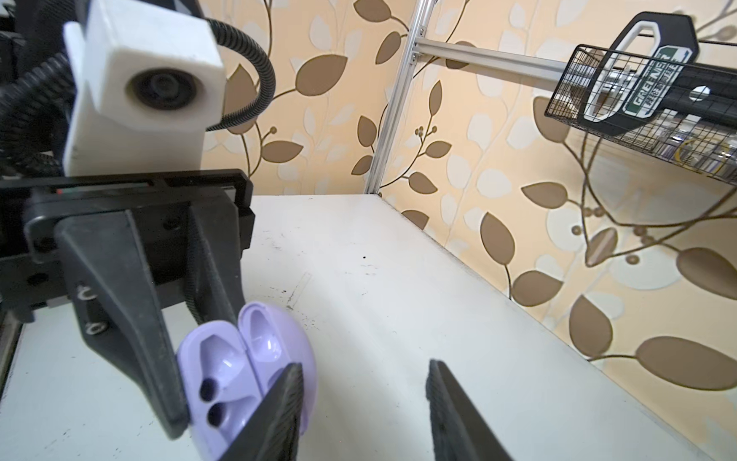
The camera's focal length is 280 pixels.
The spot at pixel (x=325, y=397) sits 12.8in from the camera.
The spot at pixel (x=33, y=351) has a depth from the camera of 10.9in.
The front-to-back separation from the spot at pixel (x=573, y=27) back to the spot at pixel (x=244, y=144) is 5.9in.
